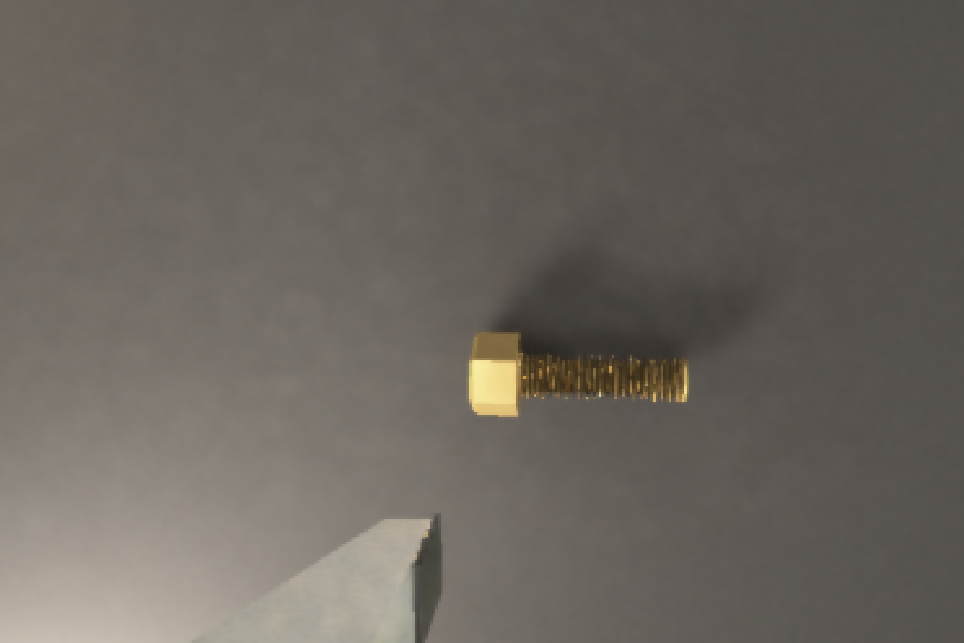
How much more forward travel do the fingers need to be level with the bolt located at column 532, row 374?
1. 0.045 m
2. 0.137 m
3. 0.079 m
1
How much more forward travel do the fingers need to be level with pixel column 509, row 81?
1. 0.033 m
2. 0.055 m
2
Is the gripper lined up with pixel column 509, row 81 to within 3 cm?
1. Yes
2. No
2
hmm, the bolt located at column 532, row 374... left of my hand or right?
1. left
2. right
1
